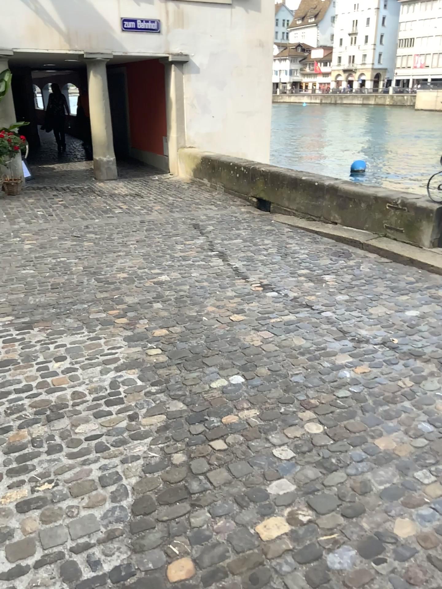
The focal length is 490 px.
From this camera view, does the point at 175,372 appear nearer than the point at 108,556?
No

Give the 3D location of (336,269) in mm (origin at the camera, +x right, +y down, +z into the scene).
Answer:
(1106, -180, 4676)

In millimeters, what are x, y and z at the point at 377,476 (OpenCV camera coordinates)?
(665, 795, 2070)

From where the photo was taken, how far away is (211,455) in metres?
2.18

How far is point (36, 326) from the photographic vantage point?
3.32m

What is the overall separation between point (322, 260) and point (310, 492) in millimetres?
3246

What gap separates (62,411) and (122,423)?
317mm

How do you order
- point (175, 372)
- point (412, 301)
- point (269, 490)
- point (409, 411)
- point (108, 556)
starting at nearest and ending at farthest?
point (108, 556) → point (269, 490) → point (409, 411) → point (175, 372) → point (412, 301)

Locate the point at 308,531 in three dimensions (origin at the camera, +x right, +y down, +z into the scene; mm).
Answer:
(322, 888, 1788)

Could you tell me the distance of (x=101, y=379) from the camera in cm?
274

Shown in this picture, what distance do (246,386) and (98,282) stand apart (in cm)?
192

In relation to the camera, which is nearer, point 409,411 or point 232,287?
point 409,411

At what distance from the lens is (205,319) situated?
11.6 feet

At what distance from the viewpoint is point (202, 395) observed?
2623 mm

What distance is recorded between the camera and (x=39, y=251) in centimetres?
494

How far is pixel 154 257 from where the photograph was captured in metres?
4.83

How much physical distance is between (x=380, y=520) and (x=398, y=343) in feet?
5.26

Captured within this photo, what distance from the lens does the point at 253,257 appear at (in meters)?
4.98

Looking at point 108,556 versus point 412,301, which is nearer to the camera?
point 108,556

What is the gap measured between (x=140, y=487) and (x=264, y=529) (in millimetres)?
527

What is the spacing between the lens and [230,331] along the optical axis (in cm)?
336

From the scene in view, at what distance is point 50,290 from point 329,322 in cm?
221

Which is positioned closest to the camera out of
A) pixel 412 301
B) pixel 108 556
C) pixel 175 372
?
pixel 108 556
